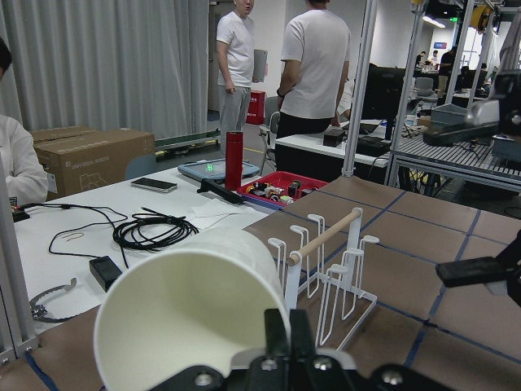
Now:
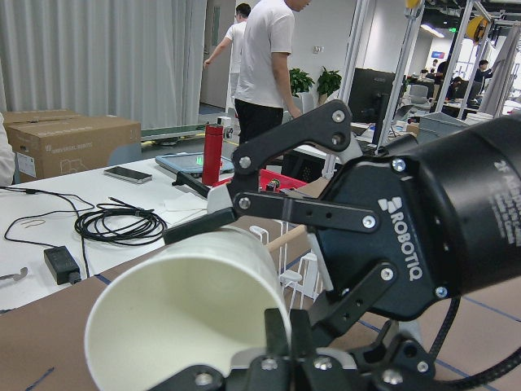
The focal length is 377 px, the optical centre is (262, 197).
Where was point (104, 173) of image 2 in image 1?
[131, 184]
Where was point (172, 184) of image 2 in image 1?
[198, 191]
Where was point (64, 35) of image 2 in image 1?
[74, 53]
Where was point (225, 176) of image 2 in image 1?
[246, 180]
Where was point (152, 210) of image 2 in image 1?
[183, 217]
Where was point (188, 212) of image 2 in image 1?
[216, 217]
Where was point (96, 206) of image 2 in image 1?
[130, 216]
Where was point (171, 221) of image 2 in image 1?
[202, 227]
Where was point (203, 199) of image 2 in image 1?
[229, 204]
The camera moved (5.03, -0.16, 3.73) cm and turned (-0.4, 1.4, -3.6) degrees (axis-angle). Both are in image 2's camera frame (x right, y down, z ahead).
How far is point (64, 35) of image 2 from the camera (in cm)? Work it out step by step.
Same point in image 1: (74, 53)
Lens distortion: small
With the camera's turn undone = (74, 53) rotated by (0.4, -1.4, 3.6) degrees = (72, 36)
Parallax in x = 72 − 64 = 8 px, too small to triangulate
Depth by eye ≈ 331.3 cm
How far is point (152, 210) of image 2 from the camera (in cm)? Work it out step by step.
Same point in image 1: (183, 217)
Lens distortion: small
With the camera's turn undone = (183, 217) rotated by (0.4, -1.4, 3.6) degrees = (172, 209)
Parallax in x = 172 − 152 = 20 px
Pixels from centre = 172 − 262 = -90 px
Depth = (focal length × move right − pixels from centre × move ahead) ÷ parallax = (377 × 5.03 − (-90) × 3.73) ÷ 20 = (1896.31 − (-335.7)) ÷ 20 = 2232.01 ÷ 20 = 111.6 cm
